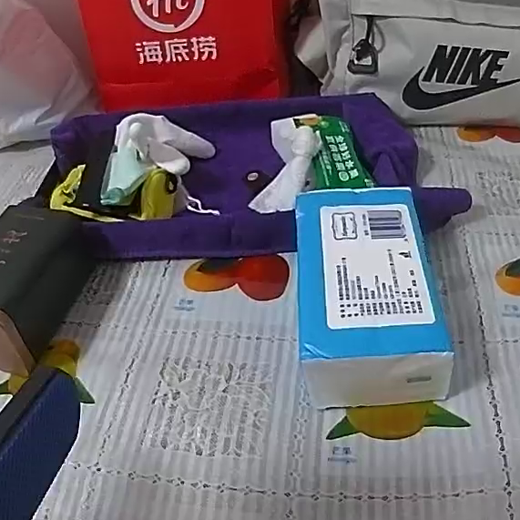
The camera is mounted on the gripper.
How much jaw opening does the blue box require? I need it in millimetres. Tell me briefly.
The blue box: about 87 mm.
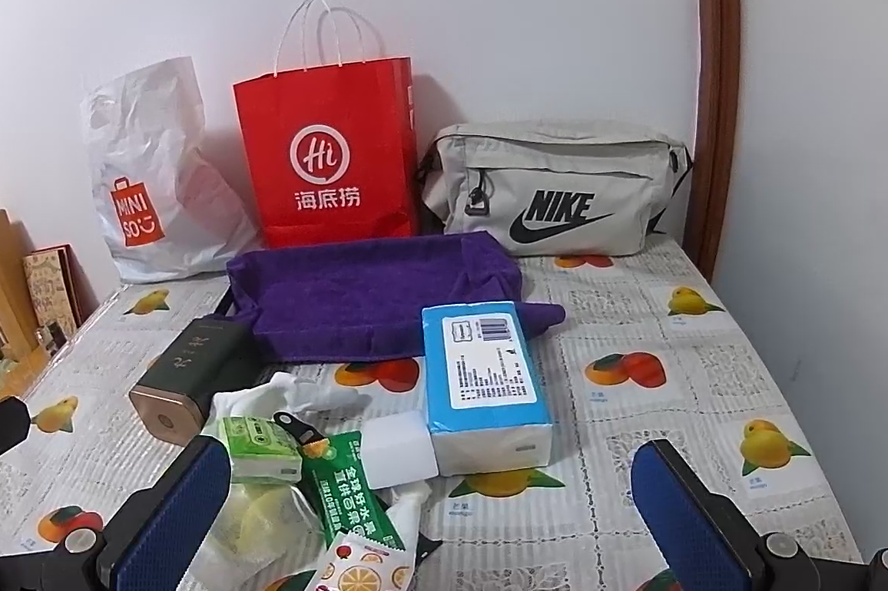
How much jaw opening does the blue tissue pack require? I need it in millimetres. Tell me briefly.
The blue tissue pack: about 88 mm.
